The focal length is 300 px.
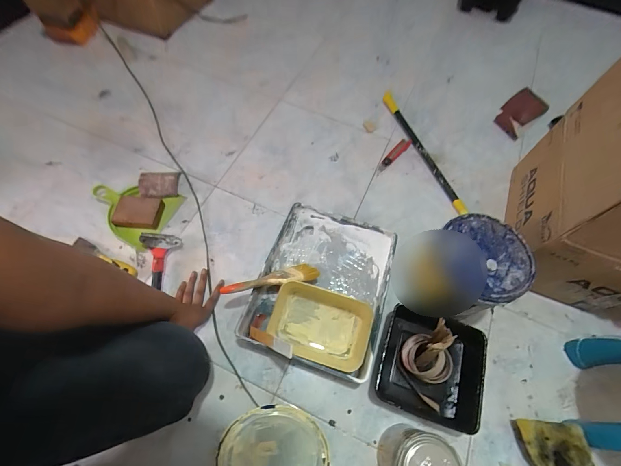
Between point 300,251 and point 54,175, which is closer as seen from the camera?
point 300,251

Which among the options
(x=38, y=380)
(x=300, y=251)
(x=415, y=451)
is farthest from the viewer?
(x=300, y=251)

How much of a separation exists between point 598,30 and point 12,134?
216.4 centimetres

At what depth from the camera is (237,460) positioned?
479 mm

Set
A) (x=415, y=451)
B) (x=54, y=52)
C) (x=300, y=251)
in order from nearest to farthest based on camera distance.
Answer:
(x=415, y=451)
(x=300, y=251)
(x=54, y=52)

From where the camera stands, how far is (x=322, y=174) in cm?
91.9

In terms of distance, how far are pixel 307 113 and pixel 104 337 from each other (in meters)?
0.895

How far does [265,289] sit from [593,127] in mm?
795

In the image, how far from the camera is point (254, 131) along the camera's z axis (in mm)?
1092

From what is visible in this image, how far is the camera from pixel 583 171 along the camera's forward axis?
1.981ft

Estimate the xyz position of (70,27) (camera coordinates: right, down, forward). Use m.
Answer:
(-0.879, -0.751, 1.099)

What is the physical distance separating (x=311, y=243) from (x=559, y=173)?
0.596 m

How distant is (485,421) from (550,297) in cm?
35.8

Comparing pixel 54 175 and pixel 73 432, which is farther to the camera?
pixel 54 175

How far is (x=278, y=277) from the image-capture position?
656 millimetres

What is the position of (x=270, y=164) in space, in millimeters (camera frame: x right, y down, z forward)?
(-125, -212, 927)

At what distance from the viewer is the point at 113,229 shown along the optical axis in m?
0.797

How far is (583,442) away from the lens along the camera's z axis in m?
0.560

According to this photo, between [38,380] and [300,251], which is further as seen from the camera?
[300,251]

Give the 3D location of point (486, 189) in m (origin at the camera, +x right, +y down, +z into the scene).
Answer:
(0.543, -0.134, 0.928)

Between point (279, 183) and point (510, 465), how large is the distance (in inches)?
32.80

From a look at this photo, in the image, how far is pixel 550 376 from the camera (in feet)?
2.233

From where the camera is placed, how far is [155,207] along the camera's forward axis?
2.670 feet
